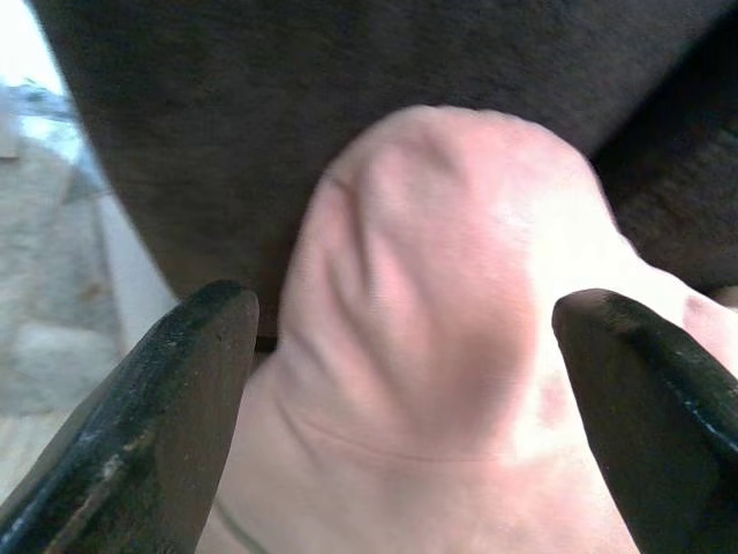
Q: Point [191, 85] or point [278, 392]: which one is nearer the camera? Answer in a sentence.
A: Between point [191, 85] and point [278, 392], the one more in the foreground is point [191, 85].
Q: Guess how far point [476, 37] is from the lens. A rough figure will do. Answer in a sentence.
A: The distance between the camera and point [476, 37] comes out to 135 mm.
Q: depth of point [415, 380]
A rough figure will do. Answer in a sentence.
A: Point [415, 380] lies at roughly 136 mm from the camera.
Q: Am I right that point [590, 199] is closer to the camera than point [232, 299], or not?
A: No
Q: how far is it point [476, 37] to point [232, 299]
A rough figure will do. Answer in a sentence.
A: A straight line from point [476, 37] to point [232, 299] would be 104 mm long.
